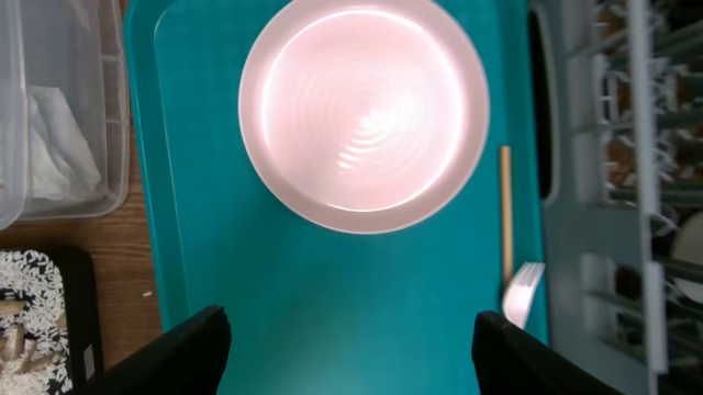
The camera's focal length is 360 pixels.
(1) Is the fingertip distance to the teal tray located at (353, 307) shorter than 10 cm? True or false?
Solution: false
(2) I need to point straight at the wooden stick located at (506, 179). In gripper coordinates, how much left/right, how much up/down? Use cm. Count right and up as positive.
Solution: (12.8, -4.3)
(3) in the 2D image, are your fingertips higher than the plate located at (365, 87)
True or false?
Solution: false
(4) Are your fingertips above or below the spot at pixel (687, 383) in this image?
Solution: above
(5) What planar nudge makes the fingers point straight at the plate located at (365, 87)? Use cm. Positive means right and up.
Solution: (1.0, 2.7)
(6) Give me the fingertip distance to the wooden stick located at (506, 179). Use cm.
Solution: 24.2
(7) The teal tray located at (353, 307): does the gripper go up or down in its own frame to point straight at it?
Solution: down
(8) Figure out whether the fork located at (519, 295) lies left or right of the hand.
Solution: right
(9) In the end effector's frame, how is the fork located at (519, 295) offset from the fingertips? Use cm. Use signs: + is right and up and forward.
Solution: (13.6, -12.6, 15.4)
